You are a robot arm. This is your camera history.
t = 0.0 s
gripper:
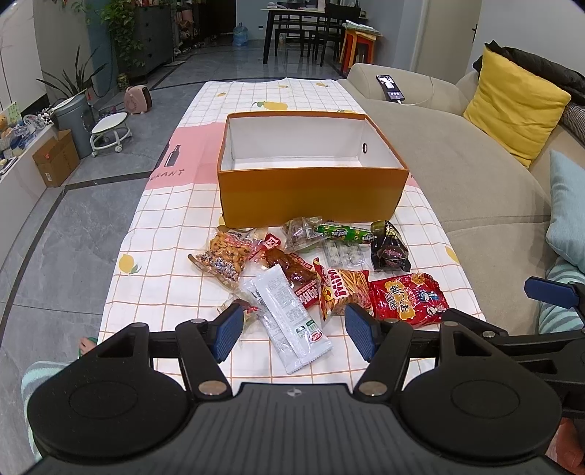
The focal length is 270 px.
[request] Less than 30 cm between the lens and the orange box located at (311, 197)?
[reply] no
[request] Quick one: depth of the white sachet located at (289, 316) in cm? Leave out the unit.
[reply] 32.8
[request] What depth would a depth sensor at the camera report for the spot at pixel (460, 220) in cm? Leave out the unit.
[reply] 51.9
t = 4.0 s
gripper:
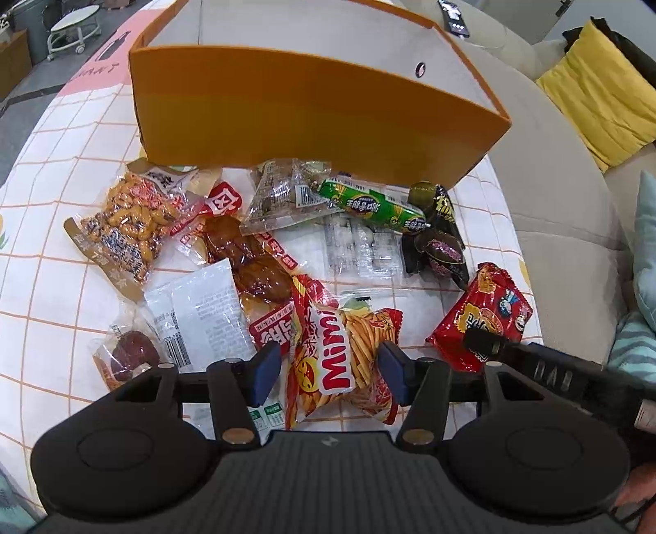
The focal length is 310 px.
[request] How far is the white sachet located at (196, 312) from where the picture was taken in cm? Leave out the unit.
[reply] 17.0
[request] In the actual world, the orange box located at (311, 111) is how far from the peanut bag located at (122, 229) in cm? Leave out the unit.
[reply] 15.4
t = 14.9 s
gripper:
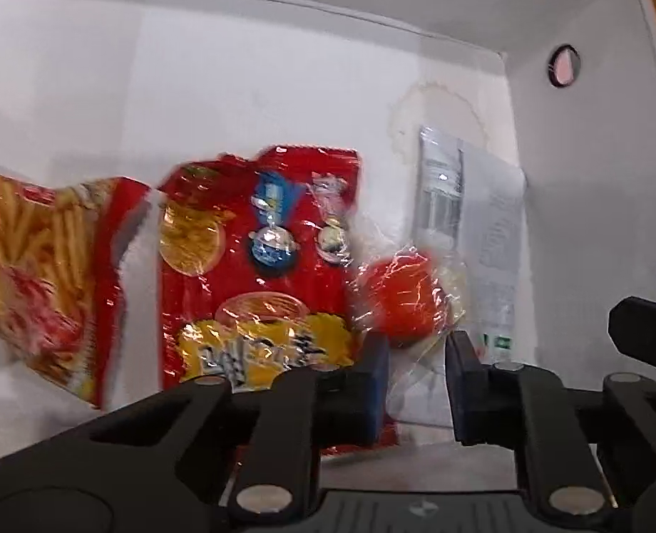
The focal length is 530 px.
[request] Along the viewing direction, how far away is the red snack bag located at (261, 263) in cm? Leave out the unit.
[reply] 18.6
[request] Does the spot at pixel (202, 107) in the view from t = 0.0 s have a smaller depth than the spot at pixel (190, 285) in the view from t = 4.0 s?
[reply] no
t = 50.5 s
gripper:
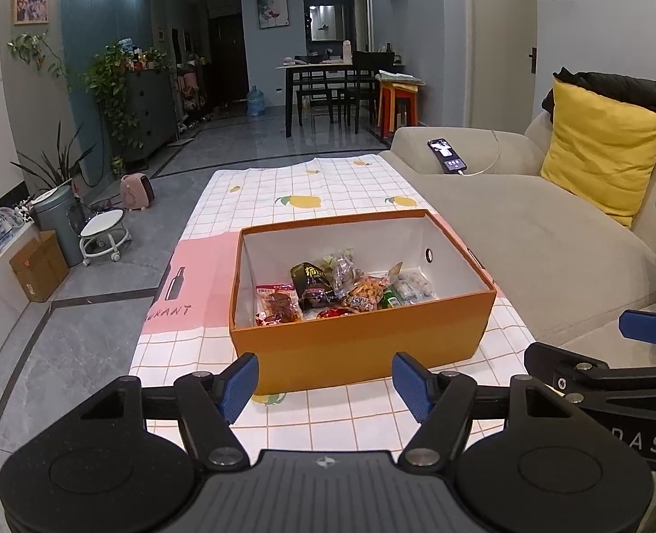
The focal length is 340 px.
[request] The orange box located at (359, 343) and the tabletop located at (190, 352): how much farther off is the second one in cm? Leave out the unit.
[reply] 8.5
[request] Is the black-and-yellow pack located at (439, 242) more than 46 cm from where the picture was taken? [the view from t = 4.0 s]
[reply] no
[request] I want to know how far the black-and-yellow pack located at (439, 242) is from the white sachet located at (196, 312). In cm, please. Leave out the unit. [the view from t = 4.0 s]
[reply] 18.3
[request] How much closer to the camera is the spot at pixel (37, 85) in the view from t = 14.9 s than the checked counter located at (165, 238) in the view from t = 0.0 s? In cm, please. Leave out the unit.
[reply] 23.3
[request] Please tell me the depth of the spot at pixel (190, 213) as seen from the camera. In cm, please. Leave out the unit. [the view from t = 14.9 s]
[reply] 17.9
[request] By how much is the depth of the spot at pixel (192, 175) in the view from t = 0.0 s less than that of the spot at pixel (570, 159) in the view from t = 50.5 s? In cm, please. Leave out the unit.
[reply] 32.0
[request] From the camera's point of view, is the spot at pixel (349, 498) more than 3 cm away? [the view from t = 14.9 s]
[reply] yes
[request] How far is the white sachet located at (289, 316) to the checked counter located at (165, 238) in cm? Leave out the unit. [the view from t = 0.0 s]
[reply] 24.9
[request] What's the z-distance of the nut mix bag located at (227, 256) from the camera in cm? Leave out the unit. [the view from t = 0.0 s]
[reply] 38.3
